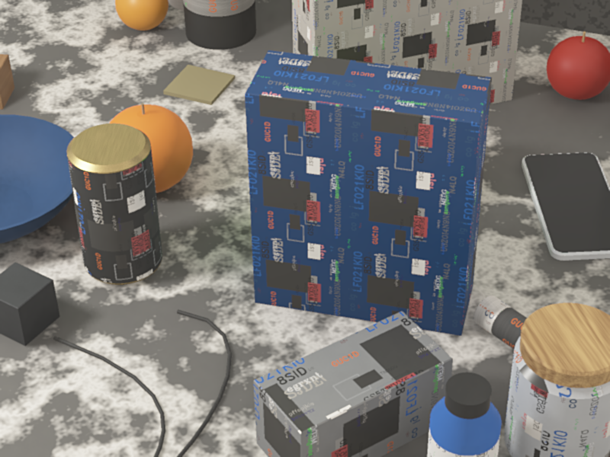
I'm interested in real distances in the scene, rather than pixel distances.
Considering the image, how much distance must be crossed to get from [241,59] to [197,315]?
39.8cm

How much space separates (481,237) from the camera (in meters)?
1.123

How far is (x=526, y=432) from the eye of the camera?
0.892 metres

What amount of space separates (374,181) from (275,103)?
0.303ft

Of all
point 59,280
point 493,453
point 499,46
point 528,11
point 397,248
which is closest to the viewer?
point 493,453

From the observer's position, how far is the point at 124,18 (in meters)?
1.381

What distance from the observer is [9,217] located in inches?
45.12

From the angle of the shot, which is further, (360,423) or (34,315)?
(34,315)

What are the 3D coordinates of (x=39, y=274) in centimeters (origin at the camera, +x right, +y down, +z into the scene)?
(-20.9, 3.6, 102.9)

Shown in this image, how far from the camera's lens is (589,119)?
126.3 cm

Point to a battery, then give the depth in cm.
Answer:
(499, 320), 100.8 cm

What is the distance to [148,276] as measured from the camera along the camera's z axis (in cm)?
108.1

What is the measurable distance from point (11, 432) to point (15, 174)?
31.5cm

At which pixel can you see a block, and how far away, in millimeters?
(26, 303), 1005 millimeters

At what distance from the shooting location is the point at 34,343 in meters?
1.026

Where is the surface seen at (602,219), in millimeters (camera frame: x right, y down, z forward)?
(257, -8, 1127)

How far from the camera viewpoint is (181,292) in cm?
107.2

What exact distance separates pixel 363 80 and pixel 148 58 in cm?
46.9

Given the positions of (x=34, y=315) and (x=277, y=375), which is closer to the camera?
(x=277, y=375)
